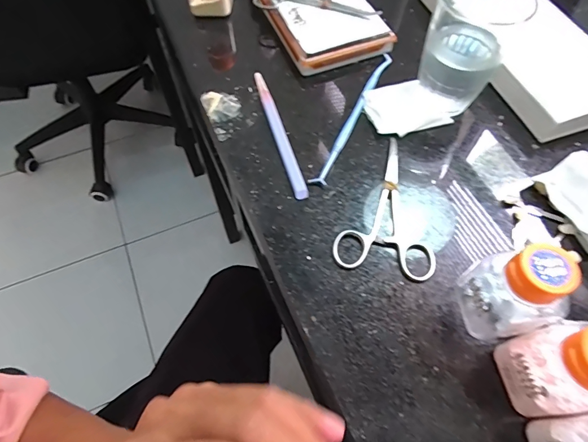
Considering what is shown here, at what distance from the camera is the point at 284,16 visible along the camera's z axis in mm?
376

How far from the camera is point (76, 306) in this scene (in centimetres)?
119.9

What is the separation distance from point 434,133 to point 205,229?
98.9cm

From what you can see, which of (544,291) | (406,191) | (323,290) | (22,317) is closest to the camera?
(544,291)

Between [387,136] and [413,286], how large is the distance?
0.426 feet

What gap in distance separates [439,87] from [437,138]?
0.135 ft

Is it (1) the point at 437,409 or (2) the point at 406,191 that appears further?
(2) the point at 406,191

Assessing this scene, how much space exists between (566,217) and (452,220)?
8.4 centimetres

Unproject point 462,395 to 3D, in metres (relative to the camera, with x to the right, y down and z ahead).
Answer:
(0.102, 0.105, 0.233)

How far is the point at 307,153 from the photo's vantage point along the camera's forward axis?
0.323 m

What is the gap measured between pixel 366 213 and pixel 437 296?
7.7cm

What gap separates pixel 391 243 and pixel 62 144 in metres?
1.324

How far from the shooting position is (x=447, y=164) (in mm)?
317

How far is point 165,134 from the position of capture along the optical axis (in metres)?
1.404

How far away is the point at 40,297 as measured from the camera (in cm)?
114.0

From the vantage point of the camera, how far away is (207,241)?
1258 millimetres

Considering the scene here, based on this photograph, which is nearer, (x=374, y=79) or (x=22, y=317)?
(x=374, y=79)

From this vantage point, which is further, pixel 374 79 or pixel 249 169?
pixel 374 79

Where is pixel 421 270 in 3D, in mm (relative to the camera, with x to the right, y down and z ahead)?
(90, 35, 272)

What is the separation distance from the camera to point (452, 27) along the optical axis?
1.011 feet

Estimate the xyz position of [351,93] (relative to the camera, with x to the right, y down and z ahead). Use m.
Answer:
(0.052, -0.115, 0.350)

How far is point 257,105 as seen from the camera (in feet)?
1.140

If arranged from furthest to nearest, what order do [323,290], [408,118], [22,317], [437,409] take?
1. [22,317]
2. [408,118]
3. [323,290]
4. [437,409]
